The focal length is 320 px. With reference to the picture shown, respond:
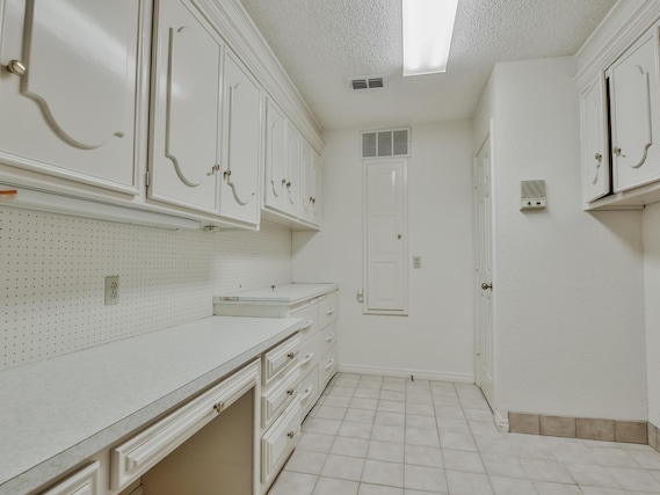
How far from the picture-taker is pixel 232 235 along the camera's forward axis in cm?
226

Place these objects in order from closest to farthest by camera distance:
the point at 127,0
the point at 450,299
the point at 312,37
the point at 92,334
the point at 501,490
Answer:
the point at 127,0 < the point at 92,334 < the point at 501,490 < the point at 312,37 < the point at 450,299

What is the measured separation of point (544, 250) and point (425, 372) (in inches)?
64.4

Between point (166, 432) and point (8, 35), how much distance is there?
102 centimetres

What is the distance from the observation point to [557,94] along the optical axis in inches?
85.3

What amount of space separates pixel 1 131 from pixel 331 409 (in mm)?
2427

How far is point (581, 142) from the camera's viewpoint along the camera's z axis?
2.11 metres

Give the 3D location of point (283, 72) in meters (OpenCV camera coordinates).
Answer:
(-0.33, -1.25, 2.30)

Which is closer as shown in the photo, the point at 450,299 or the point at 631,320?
the point at 631,320

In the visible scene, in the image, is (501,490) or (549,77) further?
(549,77)

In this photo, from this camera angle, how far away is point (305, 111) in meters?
2.87

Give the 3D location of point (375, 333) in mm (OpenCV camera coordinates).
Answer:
(462, 874, 3269)

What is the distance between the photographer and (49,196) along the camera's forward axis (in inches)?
36.1

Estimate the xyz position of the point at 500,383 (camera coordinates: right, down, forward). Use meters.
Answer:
(1.17, 0.93, 2.19)

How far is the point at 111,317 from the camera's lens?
1.34 meters

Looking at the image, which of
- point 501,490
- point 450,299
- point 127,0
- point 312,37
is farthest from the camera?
point 450,299

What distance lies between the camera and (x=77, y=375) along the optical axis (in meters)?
0.96

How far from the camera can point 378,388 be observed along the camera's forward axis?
289 cm

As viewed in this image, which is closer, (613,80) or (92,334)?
(92,334)

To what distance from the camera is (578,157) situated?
2121 mm

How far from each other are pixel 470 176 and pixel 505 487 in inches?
97.0

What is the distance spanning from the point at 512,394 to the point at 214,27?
2.76 meters

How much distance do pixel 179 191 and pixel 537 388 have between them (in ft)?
8.04
